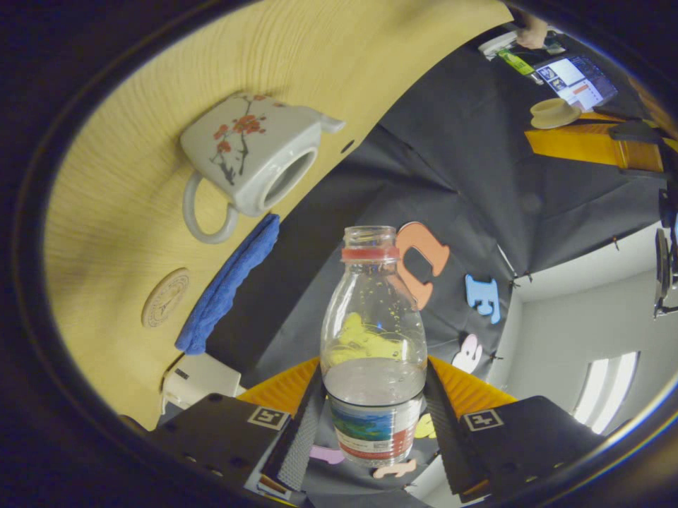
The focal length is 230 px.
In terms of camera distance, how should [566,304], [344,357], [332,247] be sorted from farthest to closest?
1. [566,304]
2. [332,247]
3. [344,357]

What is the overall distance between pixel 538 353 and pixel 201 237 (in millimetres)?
2753

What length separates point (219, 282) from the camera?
0.36 m

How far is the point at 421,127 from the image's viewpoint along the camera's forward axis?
0.78m

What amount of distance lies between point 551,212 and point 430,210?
87.2 cm

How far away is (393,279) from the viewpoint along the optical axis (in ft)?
0.38

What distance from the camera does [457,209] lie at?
1.05m

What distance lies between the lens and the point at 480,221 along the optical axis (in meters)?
1.12

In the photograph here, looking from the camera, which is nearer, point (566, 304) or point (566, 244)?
point (566, 244)

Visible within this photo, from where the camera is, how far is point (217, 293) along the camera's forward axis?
0.35 meters

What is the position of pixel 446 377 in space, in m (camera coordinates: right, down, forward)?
(0.054, 0.076, 0.094)

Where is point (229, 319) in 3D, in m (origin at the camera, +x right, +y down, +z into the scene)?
(-0.328, 0.210, 0.584)

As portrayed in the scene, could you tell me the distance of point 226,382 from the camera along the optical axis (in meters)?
0.43

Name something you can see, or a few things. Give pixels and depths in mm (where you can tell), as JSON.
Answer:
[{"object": "towel", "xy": [229, 286]}, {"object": "lid", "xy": [555, 112]}, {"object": "round coaster", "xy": [165, 297]}, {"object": "teapot", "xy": [253, 158], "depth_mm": 86}, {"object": "bottle", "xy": [373, 339], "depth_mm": 101}]

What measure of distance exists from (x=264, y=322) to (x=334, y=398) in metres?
0.57

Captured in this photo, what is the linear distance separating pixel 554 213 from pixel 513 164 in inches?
21.25

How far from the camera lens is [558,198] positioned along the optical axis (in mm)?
844

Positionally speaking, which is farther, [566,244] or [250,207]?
[566,244]
